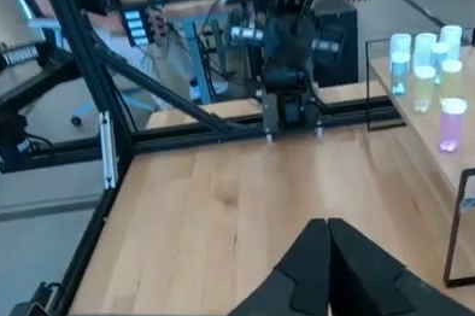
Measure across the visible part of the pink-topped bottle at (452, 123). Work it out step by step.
Actual size ≈ 6.7 cm
Endpoints: (450, 152), (454, 98)
Size in the image = √((454 − 450)² + (152 − 98)²) = 54 px
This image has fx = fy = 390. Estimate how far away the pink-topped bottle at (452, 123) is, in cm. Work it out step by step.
Depth = focal length × actual size / size in the image = 390 × 6.7 / 54 = 48.4 cm
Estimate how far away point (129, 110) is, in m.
0.858
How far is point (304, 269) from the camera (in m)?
0.074
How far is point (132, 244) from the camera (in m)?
0.627
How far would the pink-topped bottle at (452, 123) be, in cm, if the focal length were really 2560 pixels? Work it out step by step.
Depth = focal length × actual size / size in the image = 2560 × 6.7 / 54 = 317.6 cm
